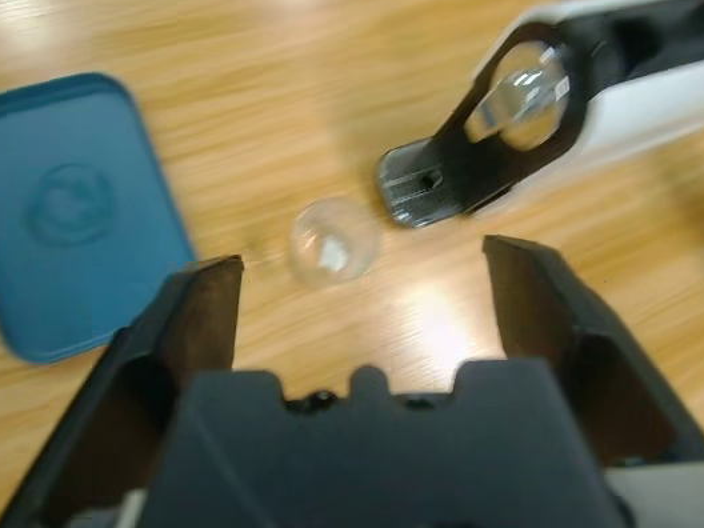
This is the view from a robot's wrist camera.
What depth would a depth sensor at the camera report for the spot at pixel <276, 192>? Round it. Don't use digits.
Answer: sixteen inches
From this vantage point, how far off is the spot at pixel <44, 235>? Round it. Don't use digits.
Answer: fourteen inches
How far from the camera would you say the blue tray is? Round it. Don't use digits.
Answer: fourteen inches
